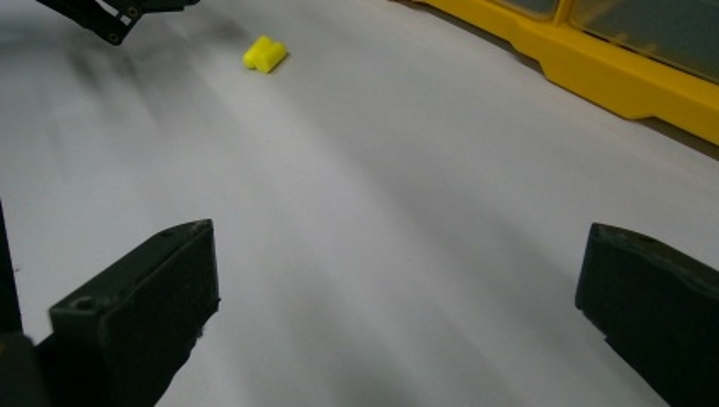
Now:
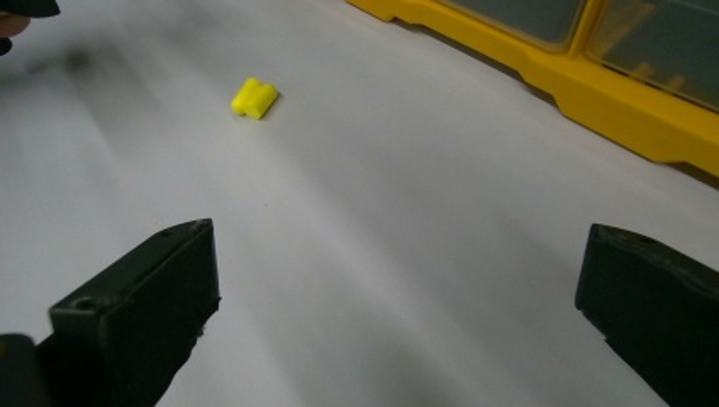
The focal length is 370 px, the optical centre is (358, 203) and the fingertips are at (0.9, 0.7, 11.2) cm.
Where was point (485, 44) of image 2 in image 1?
[479, 16]
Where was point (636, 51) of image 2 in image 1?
[615, 23]
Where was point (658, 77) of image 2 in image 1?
[635, 43]
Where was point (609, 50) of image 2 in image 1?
[591, 20]
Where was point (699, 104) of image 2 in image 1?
[669, 64]
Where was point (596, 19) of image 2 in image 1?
out of view
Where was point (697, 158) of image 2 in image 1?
[664, 112]
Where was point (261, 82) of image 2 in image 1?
[273, 40]
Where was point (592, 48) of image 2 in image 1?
[575, 17]
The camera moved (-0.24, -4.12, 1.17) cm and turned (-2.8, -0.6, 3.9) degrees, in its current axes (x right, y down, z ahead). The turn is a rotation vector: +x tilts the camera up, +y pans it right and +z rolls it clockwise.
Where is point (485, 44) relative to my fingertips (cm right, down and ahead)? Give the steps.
In image 1: (479, 16)
Lens distortion: small
Without the rotation = (479, 16) rotated by (2.8, 0.6, -3.9) degrees = (473, -16)
Shift in y = -16 - 44 = -60 px
Pixels from centre = -16 - 203 = -219 px
Depth = (focal length * move down - pixels from centre * move ahead) / shift = (370 * (-4.12) - (-219) * 1.17) / (-60) = (-1524.4 - (-256.23)) / (-60) = -1268.17 / (-60) = 21.1 cm
Right of the camera = (x - centre x) * depth / focal length = (485 - 358) * 21.1 / 370 = 7.2 cm
Down from the camera = (y - centre y) * depth / focal length = (44 - 203) * 21.1 / 370 = -9.1 cm
From the fingertips = (right, down, depth) - fingertips = (7.2, -9.1, 21.1) - (0.9, 0.7, 11.2) = (6.3, -9.8, 9.9) cm
Would closing now pinch that exact spot? no
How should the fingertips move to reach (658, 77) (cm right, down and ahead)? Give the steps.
In image 1: (635, 43)
Lens distortion: small
Without the rotation = (635, 43) rotated by (2.8, 0.6, -3.9) degrees = (635, 0)
Shift in y = 0 - 77 = -77 px
Pixels from centre = 0 - 203 = -203 px
Depth = (focal length * move down - pixels from centre * move ahead) / shift = (370 * (-4.12) - (-203) * 1.17) / (-77) = (-1524.4 - (-237.51)) / (-77) = -1286.89 / (-77) = 16.7 cm
Right of the camera = (x - centre x) * depth / focal length = (658 - 358) * 16.7 / 370 = 13.5 cm
Down from the camera = (y - centre y) * depth / focal length = (77 - 203) * 16.7 / 370 = -5.7 cm
From the fingertips = (right, down, depth) - fingertips = (13.5, -5.7, 16.7) - (0.9, 0.7, 11.2) = (12.6, -6.4, 5.5) cm
Would closing now pinch that exact spot? no
